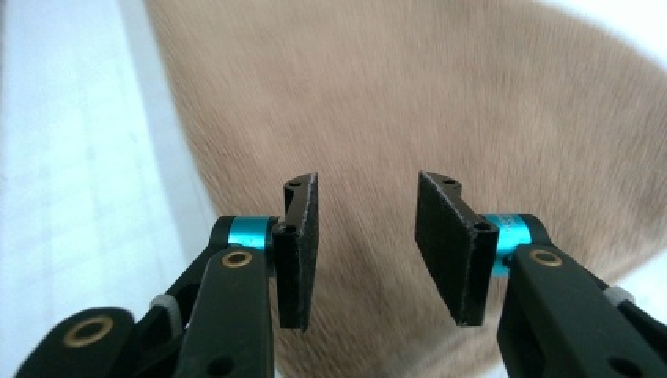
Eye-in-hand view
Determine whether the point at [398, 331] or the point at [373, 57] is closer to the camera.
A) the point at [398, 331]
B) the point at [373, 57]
A)
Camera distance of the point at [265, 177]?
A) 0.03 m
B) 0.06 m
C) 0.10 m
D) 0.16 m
D)
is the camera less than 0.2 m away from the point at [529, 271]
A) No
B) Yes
B)
